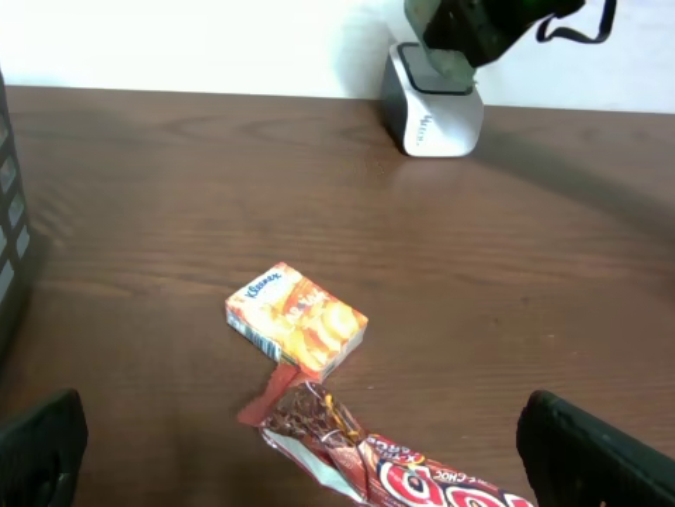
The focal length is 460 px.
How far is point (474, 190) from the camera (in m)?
0.465
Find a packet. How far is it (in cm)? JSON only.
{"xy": [303, 326], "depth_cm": 27.4}
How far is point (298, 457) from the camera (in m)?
0.224
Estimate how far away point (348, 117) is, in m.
0.565
